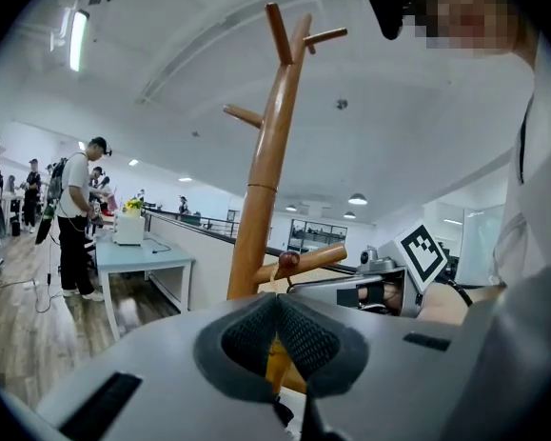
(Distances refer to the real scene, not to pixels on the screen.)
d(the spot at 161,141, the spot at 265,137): 458 centimetres
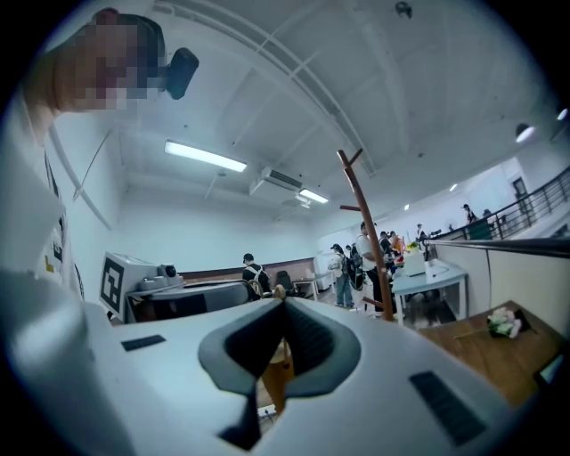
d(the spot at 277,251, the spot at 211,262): 194 centimetres
